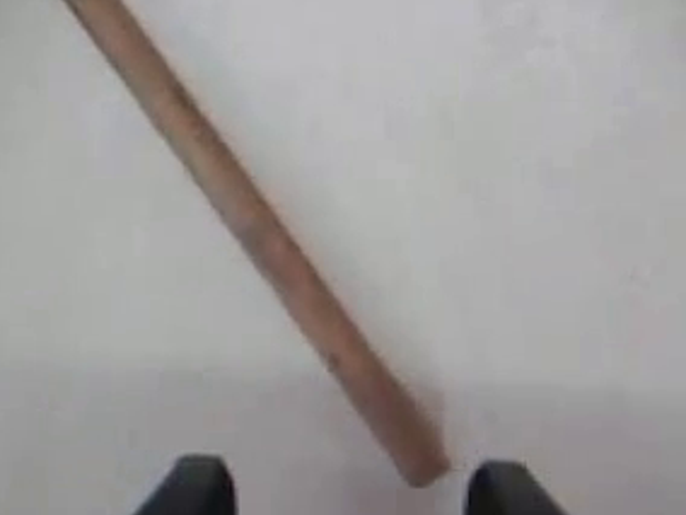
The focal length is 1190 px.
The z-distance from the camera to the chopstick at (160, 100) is 0.152 m.
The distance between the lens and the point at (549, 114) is 0.151 m.
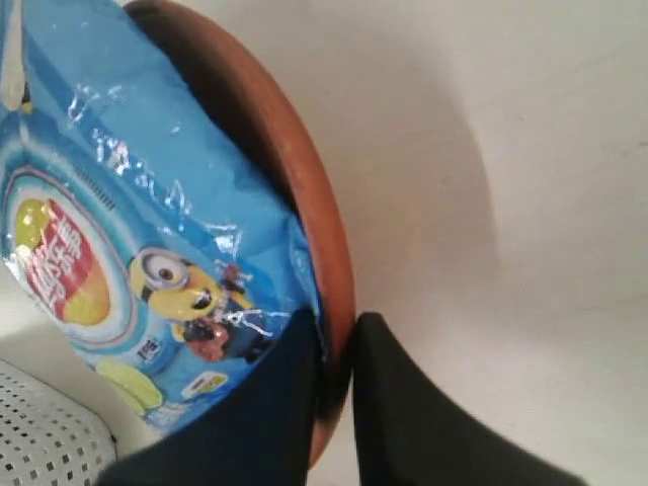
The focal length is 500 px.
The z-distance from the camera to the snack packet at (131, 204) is 0.117 m.
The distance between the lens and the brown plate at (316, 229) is 0.104 m.
